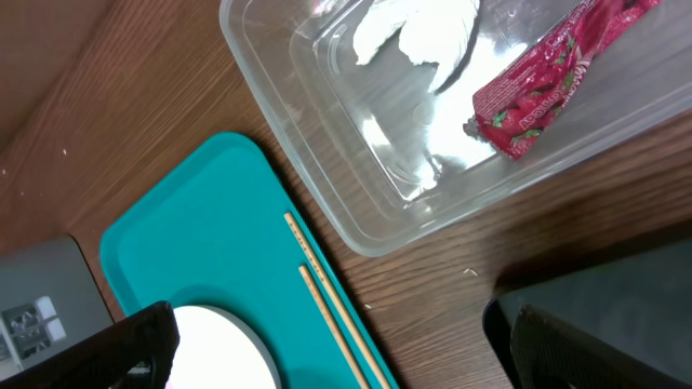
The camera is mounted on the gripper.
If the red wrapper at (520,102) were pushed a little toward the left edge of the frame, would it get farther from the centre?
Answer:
no
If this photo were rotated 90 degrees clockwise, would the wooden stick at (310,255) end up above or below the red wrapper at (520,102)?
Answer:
above
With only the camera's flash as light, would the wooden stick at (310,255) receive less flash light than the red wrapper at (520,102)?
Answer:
yes
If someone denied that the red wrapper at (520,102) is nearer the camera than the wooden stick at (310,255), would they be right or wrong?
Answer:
wrong
